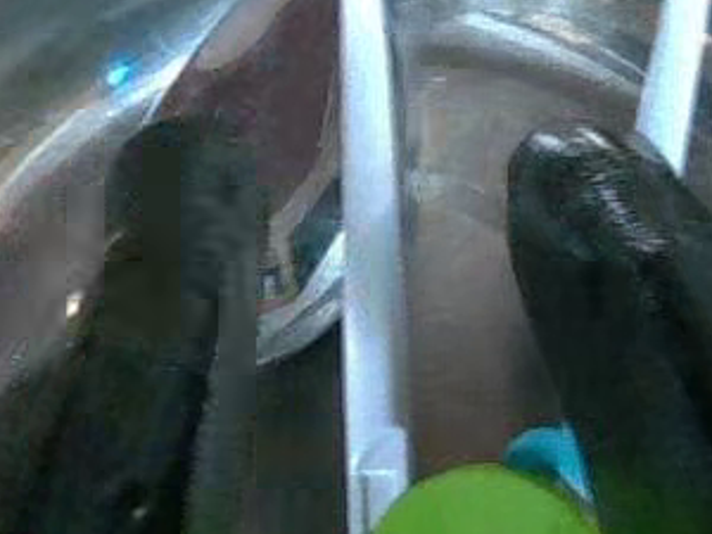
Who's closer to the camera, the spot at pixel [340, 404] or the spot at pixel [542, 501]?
The spot at pixel [542, 501].

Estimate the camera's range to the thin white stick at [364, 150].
13.0cm.

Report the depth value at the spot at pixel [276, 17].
15.7cm.

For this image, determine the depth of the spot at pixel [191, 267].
7.5cm.

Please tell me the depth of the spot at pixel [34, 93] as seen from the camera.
16.1cm.

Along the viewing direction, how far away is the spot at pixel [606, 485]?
8.0cm.

